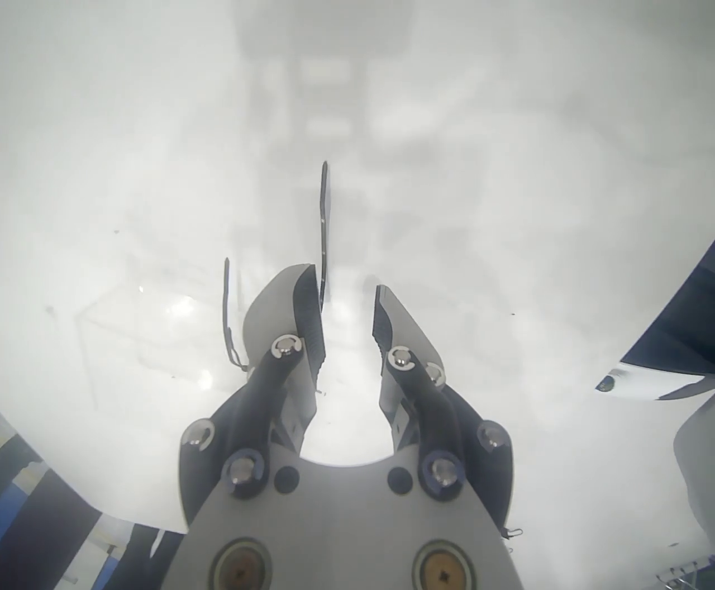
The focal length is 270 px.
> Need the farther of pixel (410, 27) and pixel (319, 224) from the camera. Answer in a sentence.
Pixel (319, 224) is further.
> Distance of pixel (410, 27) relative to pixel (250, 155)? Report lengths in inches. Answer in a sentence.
The distance is about 3.2 inches.
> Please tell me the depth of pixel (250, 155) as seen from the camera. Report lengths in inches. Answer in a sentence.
It's 4.8 inches away.
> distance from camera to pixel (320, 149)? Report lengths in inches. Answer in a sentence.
Its depth is about 4.7 inches.
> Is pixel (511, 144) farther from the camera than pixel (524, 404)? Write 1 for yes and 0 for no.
0
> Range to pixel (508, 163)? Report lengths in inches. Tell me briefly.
Roughly 4.6 inches.
